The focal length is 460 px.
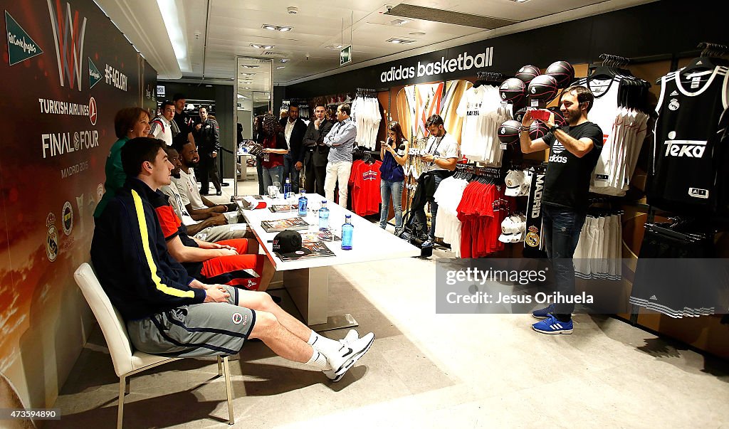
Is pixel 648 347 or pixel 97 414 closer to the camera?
pixel 97 414

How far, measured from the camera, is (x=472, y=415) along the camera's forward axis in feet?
8.23

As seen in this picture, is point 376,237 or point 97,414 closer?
point 97,414

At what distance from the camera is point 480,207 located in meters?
4.55

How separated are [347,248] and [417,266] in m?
2.47

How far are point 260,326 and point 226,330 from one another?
0.19 m

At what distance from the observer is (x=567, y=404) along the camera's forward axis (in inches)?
104

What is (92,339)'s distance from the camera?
10.7 ft

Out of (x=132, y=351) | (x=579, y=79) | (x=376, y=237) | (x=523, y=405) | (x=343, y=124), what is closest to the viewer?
(x=132, y=351)

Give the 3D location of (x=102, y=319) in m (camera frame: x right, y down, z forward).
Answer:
(-1.14, 0.46, 1.99)

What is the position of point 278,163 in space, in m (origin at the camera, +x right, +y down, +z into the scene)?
(-1.36, -0.80, 7.25)

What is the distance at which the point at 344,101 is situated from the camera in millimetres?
8570

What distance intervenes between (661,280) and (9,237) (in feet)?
12.4

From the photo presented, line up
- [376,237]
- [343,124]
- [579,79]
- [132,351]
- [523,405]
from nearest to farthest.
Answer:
[132,351] → [523,405] → [376,237] → [579,79] → [343,124]

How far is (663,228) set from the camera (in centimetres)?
318

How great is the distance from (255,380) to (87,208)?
6.03 ft

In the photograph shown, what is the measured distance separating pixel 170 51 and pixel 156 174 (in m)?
5.60

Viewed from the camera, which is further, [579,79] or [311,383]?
[579,79]

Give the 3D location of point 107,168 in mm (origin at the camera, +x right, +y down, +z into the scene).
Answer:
(-1708, -308, 3041)

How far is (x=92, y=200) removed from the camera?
138 inches

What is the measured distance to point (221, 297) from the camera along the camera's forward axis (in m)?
2.42

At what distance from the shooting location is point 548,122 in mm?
3621

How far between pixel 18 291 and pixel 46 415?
70cm
